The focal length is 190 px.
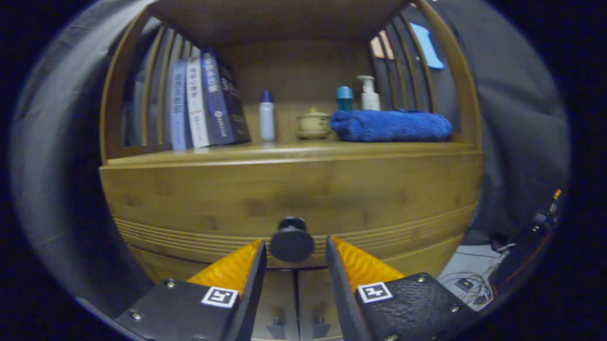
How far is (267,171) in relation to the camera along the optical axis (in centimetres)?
16.4

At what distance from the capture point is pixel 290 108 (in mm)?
501

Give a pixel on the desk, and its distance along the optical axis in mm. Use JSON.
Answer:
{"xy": [290, 151], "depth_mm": 169}

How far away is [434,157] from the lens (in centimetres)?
17.1

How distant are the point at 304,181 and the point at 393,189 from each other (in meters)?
0.090

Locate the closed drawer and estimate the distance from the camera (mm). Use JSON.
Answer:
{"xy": [290, 198], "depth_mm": 171}

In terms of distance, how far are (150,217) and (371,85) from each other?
0.537 meters

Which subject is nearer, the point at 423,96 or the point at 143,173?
the point at 143,173

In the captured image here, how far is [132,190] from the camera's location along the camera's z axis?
15.8 cm

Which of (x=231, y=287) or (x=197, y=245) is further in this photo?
(x=197, y=245)

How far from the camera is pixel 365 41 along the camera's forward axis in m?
0.454

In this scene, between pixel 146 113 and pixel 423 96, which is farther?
pixel 423 96

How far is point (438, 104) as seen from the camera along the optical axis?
23.85 inches

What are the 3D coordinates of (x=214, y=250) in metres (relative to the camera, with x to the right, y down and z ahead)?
(-0.096, 0.102, 0.178)

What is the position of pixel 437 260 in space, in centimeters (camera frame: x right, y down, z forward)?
(20.5, 15.6, 20.4)

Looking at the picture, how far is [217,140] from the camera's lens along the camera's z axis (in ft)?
1.150

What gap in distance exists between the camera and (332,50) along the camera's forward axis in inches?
18.37

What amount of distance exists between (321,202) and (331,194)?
1.3 centimetres

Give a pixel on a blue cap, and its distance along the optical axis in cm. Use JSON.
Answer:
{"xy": [267, 96], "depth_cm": 41.3}

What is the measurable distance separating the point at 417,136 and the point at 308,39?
0.481 metres
